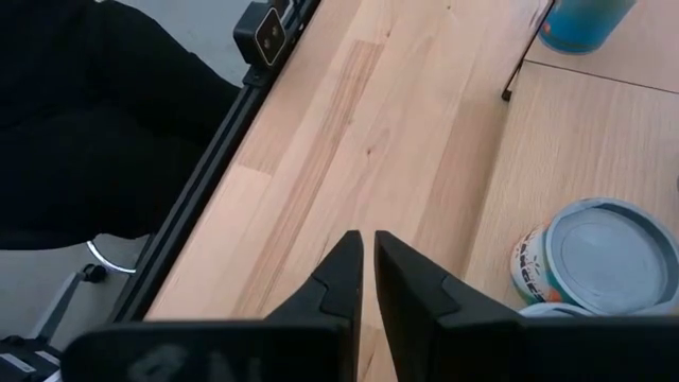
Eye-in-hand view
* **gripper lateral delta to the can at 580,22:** 21 cm right
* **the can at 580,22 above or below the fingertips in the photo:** above
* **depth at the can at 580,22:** 31 cm
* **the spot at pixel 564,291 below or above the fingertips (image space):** below
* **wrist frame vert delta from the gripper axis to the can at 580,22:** 9 cm up
